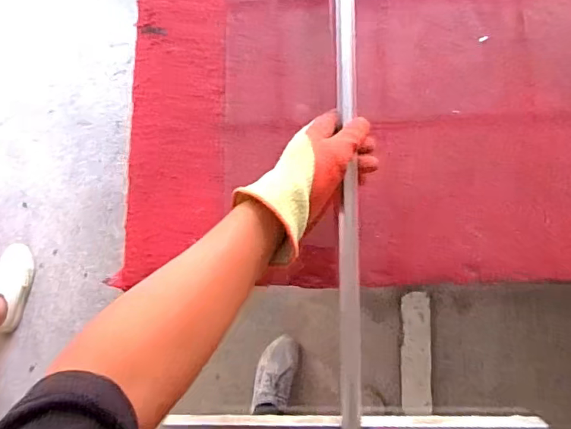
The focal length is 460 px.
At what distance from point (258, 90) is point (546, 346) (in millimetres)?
1363

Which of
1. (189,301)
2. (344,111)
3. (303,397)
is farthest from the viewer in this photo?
(303,397)

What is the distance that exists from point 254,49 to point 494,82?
0.34m

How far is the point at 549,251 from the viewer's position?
2.043 feet

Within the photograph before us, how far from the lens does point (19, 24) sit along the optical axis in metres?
1.69

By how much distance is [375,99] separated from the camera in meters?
0.63

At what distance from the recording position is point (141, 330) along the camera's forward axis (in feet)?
1.23

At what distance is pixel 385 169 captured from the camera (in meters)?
0.63

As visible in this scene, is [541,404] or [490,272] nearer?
[490,272]

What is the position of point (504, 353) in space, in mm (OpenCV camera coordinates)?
(687, 427, 1500)

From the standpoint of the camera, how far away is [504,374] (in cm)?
150.6

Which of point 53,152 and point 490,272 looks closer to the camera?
point 490,272

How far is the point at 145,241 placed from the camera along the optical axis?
24.65 inches

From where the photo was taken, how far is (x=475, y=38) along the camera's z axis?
644mm

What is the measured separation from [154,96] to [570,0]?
620 millimetres

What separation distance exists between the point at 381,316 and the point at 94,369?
116.0 centimetres

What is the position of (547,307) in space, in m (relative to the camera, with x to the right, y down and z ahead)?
(0.831, 0.288, 1.506)

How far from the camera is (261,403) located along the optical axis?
139.1 centimetres

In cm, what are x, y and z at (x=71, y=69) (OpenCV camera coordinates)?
(-78.0, -53.3, 165.6)

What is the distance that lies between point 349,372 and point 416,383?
0.95 metres

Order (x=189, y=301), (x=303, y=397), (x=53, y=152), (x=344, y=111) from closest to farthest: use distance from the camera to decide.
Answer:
1. (x=189, y=301)
2. (x=344, y=111)
3. (x=303, y=397)
4. (x=53, y=152)

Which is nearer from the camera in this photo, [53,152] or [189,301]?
[189,301]

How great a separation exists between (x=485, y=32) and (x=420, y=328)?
3.220 feet
